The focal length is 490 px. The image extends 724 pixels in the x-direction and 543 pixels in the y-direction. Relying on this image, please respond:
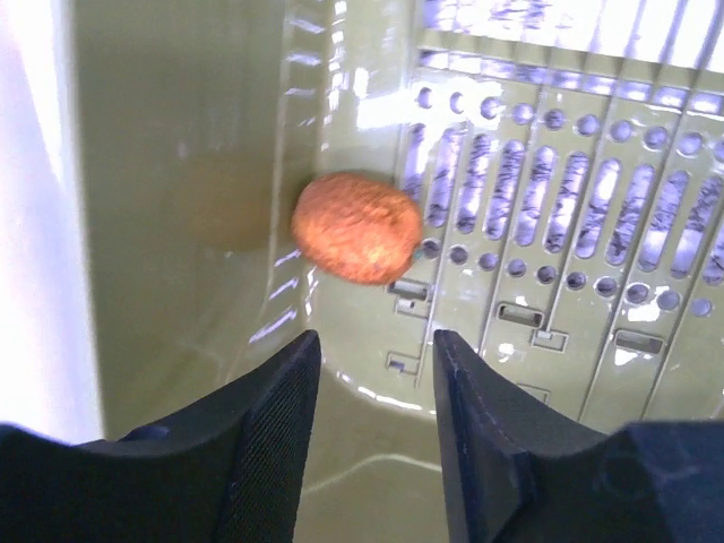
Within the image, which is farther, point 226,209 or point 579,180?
point 579,180

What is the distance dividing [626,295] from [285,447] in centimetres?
21.2

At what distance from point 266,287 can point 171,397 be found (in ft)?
0.244

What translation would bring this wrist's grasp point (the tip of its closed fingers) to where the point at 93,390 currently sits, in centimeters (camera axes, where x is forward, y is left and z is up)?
(1.6, 9.2, -1.9)

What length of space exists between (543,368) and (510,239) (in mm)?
76

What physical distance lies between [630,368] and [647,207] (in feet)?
0.286

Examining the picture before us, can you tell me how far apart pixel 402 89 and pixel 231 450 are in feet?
0.703

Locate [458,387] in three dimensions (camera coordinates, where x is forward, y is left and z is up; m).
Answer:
(0.096, -0.019, -0.023)

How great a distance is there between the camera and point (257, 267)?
245 mm

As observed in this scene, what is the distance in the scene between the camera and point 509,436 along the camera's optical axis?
0.067m

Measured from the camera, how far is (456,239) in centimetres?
26.1

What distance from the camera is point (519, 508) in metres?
0.052

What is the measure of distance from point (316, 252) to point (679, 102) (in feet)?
0.597

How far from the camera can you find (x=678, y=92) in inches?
8.27

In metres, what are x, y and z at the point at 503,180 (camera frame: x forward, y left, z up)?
(0.245, -0.073, 0.046)

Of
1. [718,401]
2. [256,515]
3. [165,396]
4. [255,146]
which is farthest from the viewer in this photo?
[718,401]

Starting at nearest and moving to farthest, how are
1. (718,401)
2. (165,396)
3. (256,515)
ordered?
(256,515) < (165,396) < (718,401)

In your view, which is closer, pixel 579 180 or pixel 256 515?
pixel 256 515

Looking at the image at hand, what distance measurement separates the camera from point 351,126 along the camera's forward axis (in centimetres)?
25.7

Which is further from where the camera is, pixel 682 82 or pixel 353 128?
pixel 353 128

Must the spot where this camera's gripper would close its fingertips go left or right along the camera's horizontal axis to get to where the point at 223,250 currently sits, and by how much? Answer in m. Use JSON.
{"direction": "left", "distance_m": 0.064}

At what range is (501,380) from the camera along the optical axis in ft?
0.324

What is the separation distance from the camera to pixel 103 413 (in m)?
0.167

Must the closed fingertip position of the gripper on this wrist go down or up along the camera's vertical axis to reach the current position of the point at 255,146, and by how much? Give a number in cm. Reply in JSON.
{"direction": "up", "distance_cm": 7.6}

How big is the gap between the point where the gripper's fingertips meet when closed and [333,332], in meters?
0.150

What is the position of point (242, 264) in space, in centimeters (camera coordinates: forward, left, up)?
(23.3, 5.5, 0.3)

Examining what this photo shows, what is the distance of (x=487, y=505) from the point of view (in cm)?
6.1
